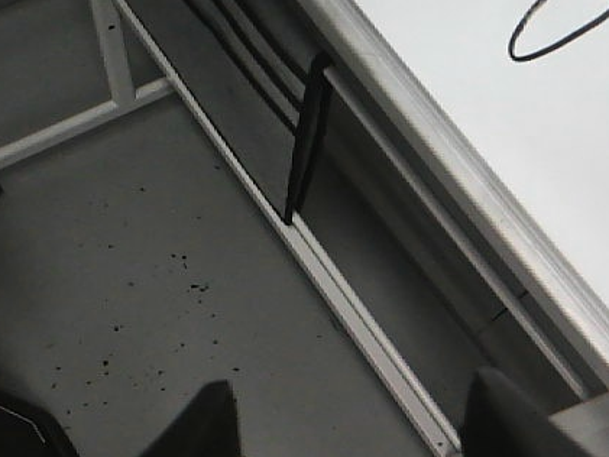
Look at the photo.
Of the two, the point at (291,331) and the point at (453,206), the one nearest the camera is the point at (453,206).
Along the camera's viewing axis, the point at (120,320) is 114.7 cm out.
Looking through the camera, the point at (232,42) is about 63.2 cm away.
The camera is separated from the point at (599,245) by 33.3 cm.
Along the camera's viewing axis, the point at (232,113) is 73.2 cm out.
